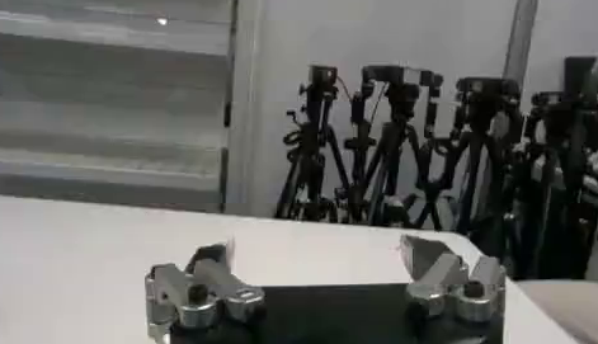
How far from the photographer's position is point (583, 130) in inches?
48.07

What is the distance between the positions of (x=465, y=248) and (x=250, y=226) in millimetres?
339

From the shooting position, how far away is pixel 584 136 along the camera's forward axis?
1.232 m

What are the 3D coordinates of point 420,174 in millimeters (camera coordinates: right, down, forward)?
(407, 8, 1393)

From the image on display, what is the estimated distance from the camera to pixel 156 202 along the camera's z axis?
1.511m

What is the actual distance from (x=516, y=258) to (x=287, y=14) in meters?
1.188

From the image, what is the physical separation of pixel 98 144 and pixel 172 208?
0.328 m

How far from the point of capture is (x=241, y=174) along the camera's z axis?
1.538 metres

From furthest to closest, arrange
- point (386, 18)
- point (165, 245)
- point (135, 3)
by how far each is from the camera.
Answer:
point (386, 18)
point (135, 3)
point (165, 245)

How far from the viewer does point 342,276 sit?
52.9 cm

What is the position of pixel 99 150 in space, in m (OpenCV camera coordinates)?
(-0.628, -0.069, 1.340)

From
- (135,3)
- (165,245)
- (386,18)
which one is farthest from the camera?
(386,18)

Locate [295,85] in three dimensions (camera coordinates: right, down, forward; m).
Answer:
(-0.014, -0.333, 1.617)

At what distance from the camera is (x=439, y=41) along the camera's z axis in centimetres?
164.7

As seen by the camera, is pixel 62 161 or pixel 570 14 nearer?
pixel 62 161

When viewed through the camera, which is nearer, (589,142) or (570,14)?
(589,142)

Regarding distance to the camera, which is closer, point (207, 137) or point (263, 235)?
point (263, 235)

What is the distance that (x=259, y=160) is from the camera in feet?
5.413

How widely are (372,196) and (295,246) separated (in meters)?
0.751

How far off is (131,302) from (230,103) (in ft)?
2.110

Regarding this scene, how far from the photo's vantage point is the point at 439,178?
1.481 m

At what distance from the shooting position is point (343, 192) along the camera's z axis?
4.249 ft

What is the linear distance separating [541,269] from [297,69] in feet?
3.597
